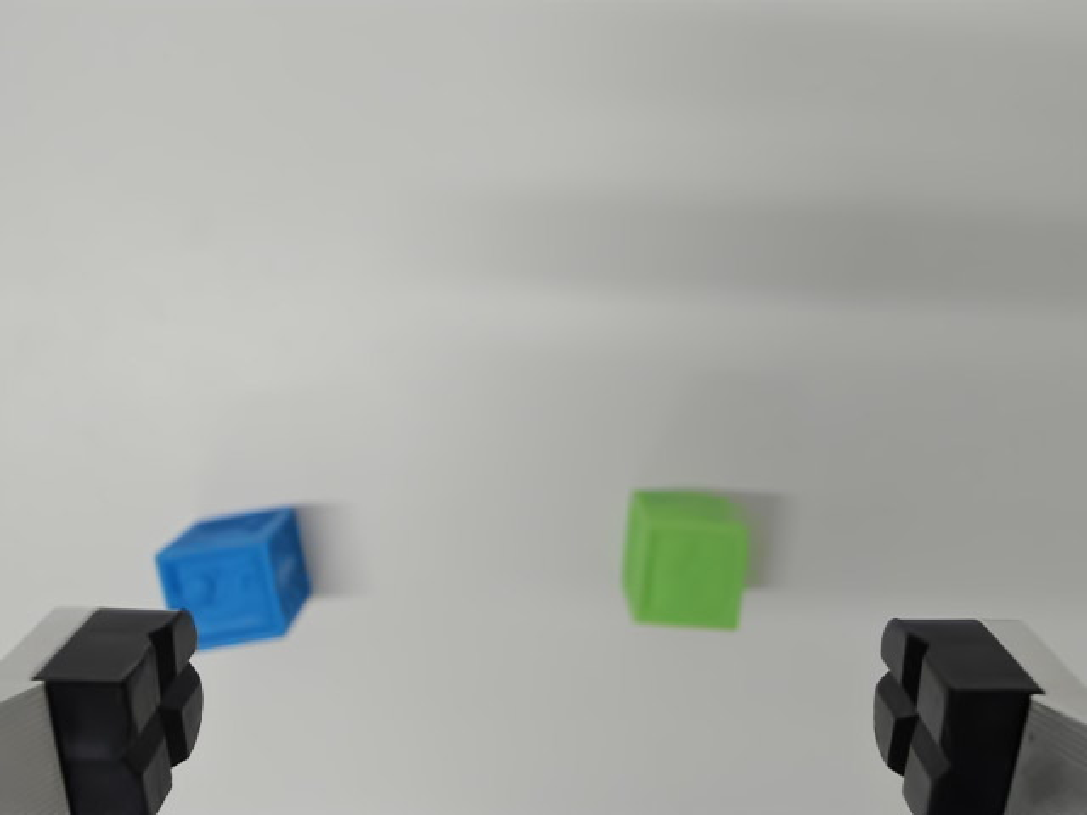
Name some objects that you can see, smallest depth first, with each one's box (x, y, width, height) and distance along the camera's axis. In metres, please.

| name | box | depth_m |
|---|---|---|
| blue cube | [156, 508, 155, 141] | 0.416 |
| green cube | [623, 491, 126, 137] | 0.429 |

